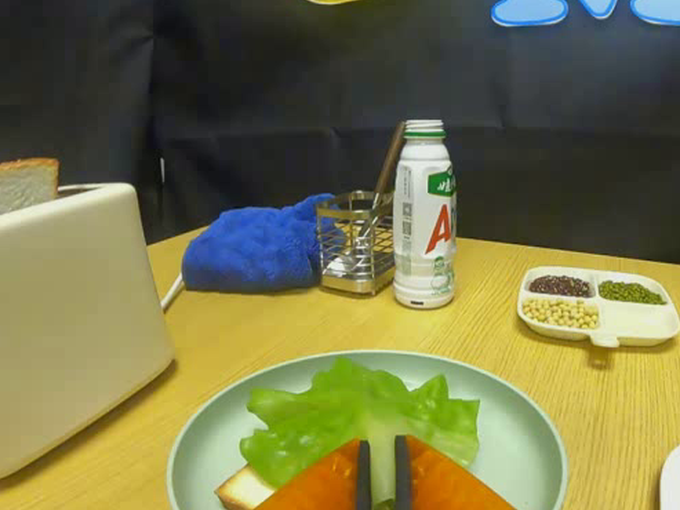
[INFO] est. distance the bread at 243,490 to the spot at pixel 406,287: 30.5 cm
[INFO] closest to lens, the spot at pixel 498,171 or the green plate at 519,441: the green plate at 519,441
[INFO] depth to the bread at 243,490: 17.4 cm
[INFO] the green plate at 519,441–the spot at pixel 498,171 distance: 49.4 cm
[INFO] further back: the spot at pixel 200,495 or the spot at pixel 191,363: the spot at pixel 191,363
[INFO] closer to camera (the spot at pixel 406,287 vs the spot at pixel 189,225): the spot at pixel 406,287
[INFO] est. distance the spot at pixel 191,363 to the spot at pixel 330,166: 52.4 cm
